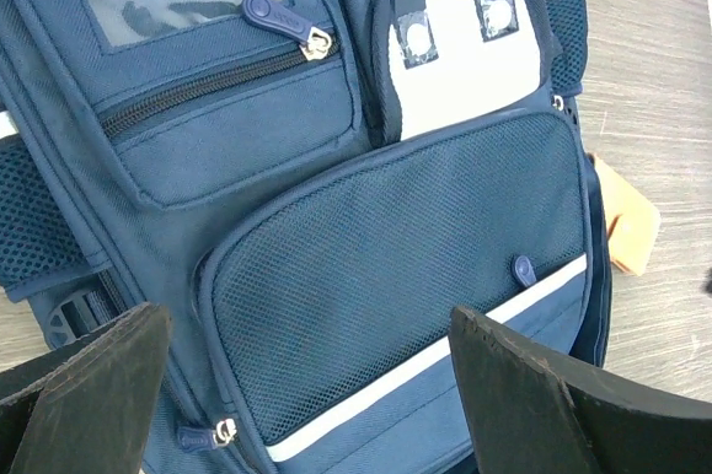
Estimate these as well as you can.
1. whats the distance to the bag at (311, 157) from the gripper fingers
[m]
0.088 m.
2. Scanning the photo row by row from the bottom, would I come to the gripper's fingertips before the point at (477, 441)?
No.
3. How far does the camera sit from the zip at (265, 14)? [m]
About 0.196 m from the camera.
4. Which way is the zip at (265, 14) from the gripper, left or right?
Pretty sure it's left.
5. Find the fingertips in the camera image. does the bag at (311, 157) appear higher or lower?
The bag at (311, 157) is higher in the camera image.
